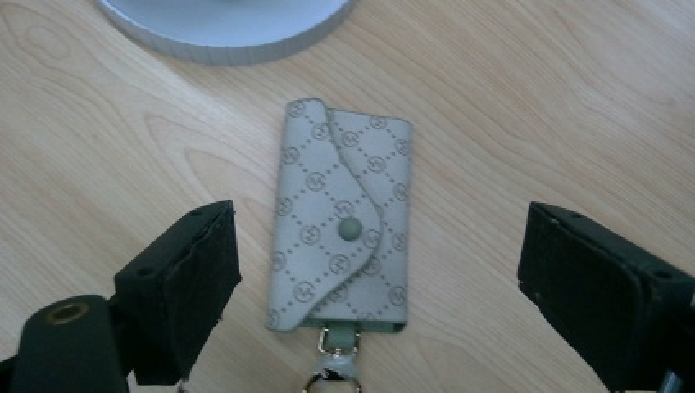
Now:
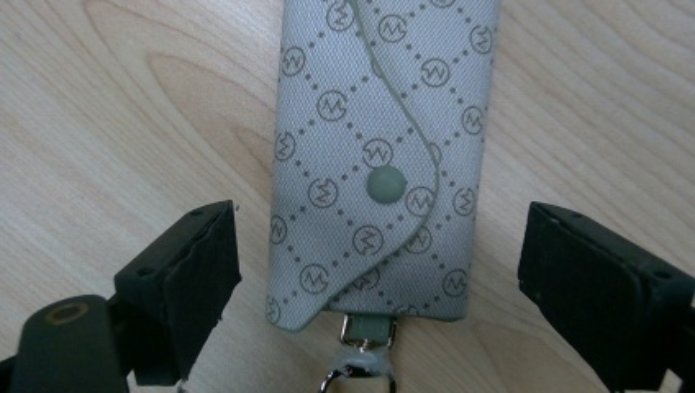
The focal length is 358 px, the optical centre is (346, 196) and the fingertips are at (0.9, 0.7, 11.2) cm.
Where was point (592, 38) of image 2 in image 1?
[468, 148]
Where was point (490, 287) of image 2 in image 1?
[423, 308]
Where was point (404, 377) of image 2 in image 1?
[366, 385]
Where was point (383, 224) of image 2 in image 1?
[349, 254]
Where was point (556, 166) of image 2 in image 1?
[457, 224]
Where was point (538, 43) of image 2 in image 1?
[437, 150]
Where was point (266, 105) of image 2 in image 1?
[269, 187]
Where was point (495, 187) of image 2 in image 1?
[420, 239]
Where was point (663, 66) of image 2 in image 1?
[509, 165]
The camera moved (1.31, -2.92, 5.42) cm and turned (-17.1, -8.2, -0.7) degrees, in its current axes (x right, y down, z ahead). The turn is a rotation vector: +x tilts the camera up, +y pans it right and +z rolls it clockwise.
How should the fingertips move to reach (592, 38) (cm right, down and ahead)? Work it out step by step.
In image 1: (468, 148)
Lens distortion: small
Corrected for the turn = (468, 148) rotated by (17.1, 8.2, 0.7) degrees = (545, 26)
Disparity in x = 545 - 592 = -47 px
Pixels from centre = 545 - 346 = 199 px
Depth = (focal length · move right - pixels from centre · move ahead) / disparity = (358 · 1.31 - 199 · 5.42) / (-47) = (468.98 - 1078.58) / (-47) = -609.6 / (-47) = 13.0 cm
Right of the camera = (x - centre x) · depth / focal length = (592 - 346) · 13.0 / 358 = 8.9 cm
Down from the camera = (y - centre y) · depth / focal length = (38 - 196) · 13.0 / 358 = -5.7 cm
Offset = (right, down, depth) - fingertips = (8.9, -5.7, 13.0) - (0.9, 0.7, 11.2) = (8.0, -6.4, 1.8) cm
Between the fingers? no
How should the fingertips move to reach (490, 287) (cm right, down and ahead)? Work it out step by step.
In image 1: (423, 308)
Lens distortion: small
Corrected for the turn = (423, 308) rotated by (17.1, 8.2, 0.7) degrees = (473, 201)
Disparity in y = 201 - 287 = -86 px
Pixels from centre = 201 - 196 = 5 px
Depth = (focal length · move down - pixels from centre · move ahead) / disparity = (358 · (-2.92) - 5 · 5.42) / (-86) = (-1045.36 - 27.1) / (-86) = -1072.46 / (-86) = 12.5 cm
Right of the camera = (x - centre x) · depth / focal length = (490 - 346) · 12.5 / 358 = 5.0 cm
Down from the camera = (y - centre y) · depth / focal length = (287 - 196) · 12.5 / 358 = 3.2 cm
Offset = (right, down, depth) - fingertips = (5.0, 3.2, 12.5) - (0.9, 0.7, 11.2) = (4.1, 2.5, 1.3) cm
Between the fingers? no
